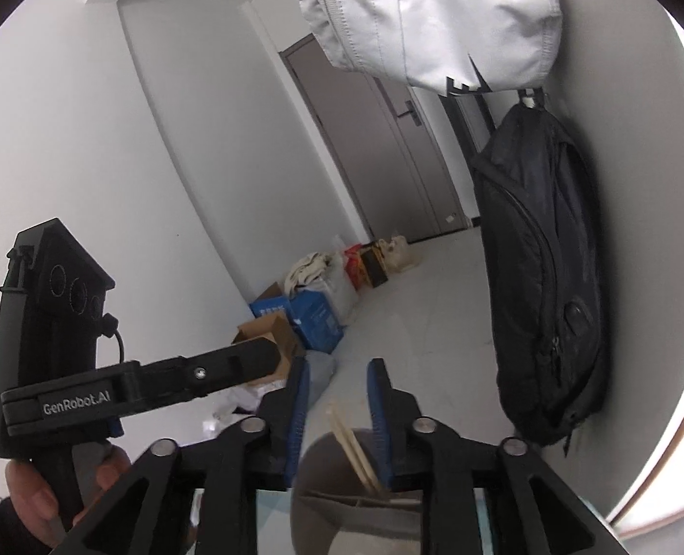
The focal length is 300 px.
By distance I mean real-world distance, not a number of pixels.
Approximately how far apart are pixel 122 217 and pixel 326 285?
1013 millimetres

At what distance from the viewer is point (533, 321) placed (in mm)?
240

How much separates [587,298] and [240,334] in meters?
1.263

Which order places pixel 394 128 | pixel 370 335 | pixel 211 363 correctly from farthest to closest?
pixel 394 128
pixel 370 335
pixel 211 363

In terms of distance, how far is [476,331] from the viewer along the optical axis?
1104 mm

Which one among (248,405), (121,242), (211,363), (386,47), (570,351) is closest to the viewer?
(211,363)

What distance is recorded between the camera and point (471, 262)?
1676mm

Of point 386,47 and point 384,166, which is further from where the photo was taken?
point 384,166

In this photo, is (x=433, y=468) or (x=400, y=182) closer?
(x=433, y=468)

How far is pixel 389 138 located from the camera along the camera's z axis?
2.139 metres

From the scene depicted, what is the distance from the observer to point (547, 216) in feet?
0.684

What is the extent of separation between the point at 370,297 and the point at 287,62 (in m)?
2.091

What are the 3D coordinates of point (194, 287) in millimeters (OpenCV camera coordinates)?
(-630, 40, 1180)

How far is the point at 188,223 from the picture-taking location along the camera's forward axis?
3.969 feet

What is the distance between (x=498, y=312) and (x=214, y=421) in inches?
44.64

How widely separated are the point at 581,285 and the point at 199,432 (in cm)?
128.0

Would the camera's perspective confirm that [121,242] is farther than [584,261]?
Yes

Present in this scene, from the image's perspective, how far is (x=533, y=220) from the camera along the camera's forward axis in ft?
0.707

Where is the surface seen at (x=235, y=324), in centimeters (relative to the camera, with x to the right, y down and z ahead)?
(-49.0, 21.4, 131.6)

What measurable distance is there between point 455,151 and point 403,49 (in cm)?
208.9

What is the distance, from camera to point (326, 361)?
1.269m

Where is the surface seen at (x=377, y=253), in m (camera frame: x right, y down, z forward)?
(0.230, -0.158, 1.941)

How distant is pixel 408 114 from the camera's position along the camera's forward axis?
197.9 centimetres
